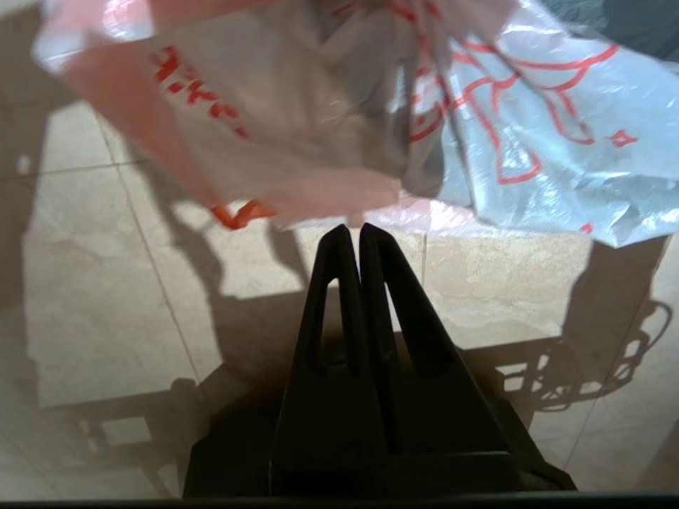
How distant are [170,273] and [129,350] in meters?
0.14

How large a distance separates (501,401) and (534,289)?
0.697ft

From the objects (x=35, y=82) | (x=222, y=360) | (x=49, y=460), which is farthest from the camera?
(x=49, y=460)

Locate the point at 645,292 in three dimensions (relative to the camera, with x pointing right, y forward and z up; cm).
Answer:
(40.6, 62.9, -5.1)

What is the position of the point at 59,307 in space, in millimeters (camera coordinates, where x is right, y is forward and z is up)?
(-331, 522, -63)

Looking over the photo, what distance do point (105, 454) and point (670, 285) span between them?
0.86 meters

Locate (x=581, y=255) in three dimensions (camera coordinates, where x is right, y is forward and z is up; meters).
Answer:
(0.294, 0.575, -0.001)

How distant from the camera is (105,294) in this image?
520 mm

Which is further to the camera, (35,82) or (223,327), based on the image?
(223,327)

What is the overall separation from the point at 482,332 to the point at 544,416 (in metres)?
0.27

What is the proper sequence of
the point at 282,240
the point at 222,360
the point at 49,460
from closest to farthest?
1. the point at 282,240
2. the point at 222,360
3. the point at 49,460

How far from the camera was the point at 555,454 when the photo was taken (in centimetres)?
86.4

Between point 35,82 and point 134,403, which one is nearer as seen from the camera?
point 35,82

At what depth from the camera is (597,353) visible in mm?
695

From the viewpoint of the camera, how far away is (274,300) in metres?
0.56

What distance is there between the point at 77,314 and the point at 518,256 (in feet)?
1.75

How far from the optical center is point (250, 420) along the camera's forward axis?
24.15 inches

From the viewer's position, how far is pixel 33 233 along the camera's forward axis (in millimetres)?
461

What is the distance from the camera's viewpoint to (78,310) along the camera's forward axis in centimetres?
52.9

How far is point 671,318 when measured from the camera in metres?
0.67

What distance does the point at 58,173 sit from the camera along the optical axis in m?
0.43

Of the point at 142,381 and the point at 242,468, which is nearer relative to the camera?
the point at 242,468

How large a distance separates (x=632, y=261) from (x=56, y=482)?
92.7cm
